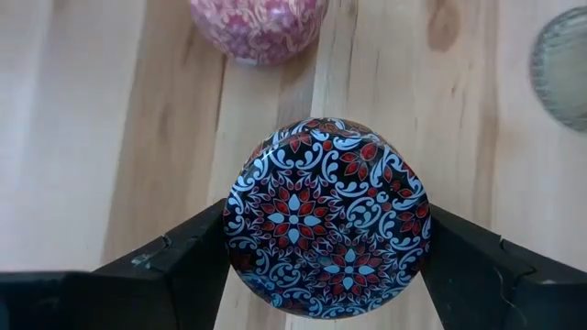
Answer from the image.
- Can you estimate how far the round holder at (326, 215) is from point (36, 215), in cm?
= 13.0
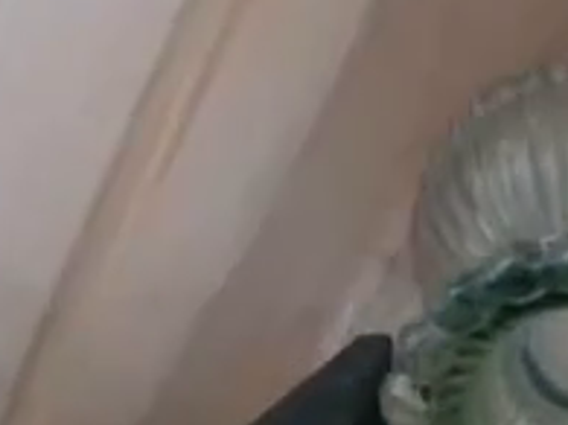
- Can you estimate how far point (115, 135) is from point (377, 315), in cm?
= 6.3
